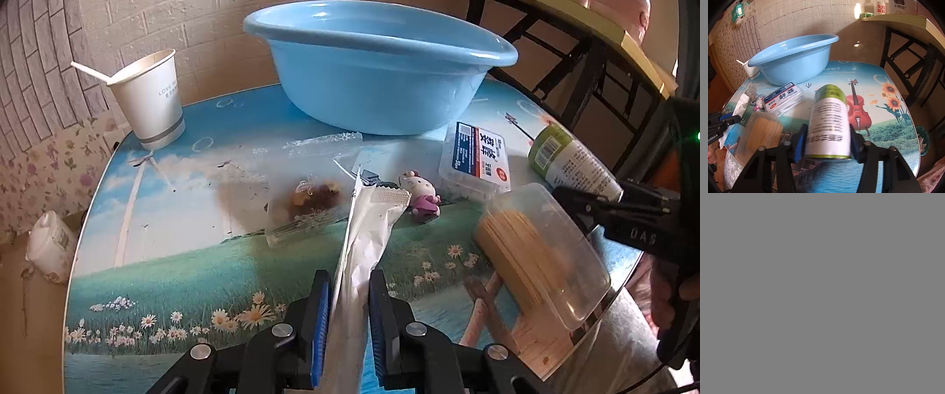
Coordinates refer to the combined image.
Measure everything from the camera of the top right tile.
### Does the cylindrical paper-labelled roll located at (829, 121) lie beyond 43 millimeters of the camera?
Yep

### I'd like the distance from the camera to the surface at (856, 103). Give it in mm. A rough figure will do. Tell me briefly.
The camera is 160 millimeters from the surface at (856, 103).

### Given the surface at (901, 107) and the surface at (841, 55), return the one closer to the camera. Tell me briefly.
The surface at (901, 107), I think.

